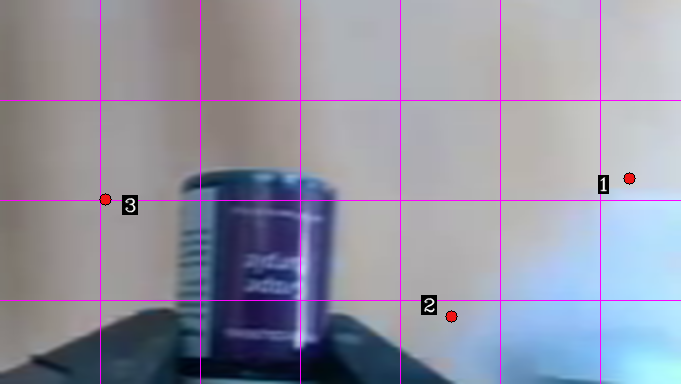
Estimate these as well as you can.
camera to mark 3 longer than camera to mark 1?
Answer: No
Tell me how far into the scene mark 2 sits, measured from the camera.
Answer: About 226 millimetres
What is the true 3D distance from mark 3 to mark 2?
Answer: About 92 millimetres
